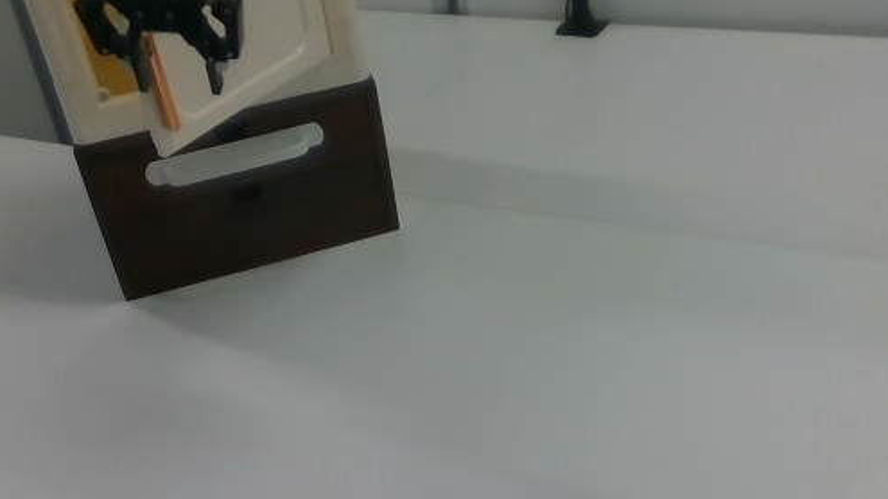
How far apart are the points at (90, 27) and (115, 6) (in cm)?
3.6
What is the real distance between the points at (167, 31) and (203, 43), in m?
0.032
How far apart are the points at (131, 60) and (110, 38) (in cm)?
2.6
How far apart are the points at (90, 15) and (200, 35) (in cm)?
9.4
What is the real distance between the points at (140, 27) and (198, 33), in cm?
4.9
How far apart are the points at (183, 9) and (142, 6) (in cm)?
3.5
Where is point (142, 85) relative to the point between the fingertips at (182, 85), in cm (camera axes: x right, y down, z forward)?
-3.4, 0.2, -1.1
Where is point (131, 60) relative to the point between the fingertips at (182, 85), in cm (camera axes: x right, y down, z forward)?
-3.7, -1.7, -3.5
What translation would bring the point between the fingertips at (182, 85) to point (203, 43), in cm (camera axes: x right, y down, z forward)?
3.1, -2.8, -5.5
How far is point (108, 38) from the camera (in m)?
0.963
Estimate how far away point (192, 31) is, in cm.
94.0
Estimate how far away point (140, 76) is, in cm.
99.1
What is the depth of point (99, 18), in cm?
94.8
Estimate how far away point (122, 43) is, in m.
0.973
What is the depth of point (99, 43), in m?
0.963
